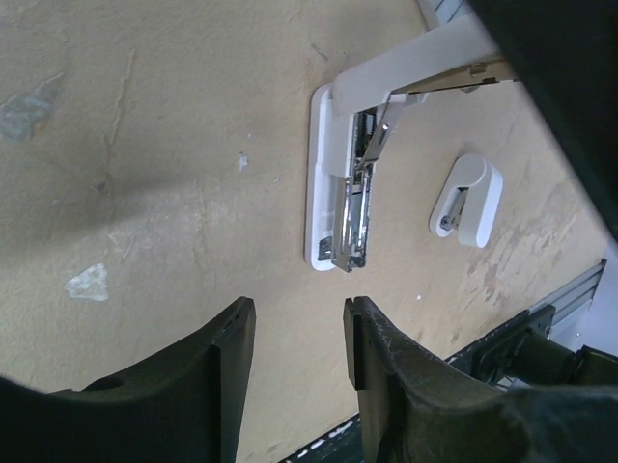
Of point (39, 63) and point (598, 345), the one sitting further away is point (598, 345).
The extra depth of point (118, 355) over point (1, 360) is 30 millimeters.
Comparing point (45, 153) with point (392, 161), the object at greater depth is point (392, 161).
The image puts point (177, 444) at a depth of 67 millimeters.
